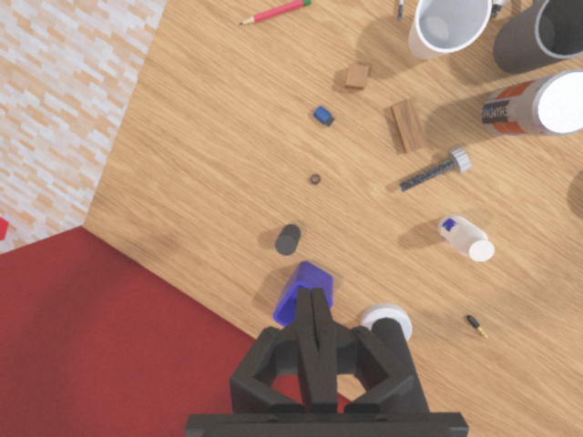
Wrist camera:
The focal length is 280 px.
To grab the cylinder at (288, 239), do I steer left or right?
Left
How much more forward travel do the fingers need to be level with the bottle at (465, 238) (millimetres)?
~216 millimetres
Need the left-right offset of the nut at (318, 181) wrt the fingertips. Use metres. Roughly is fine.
Right by 0.03 metres
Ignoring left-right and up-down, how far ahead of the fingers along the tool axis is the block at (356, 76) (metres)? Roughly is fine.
~0.30 metres
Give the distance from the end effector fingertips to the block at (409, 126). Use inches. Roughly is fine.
~14 inches
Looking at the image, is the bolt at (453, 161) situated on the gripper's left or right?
Right
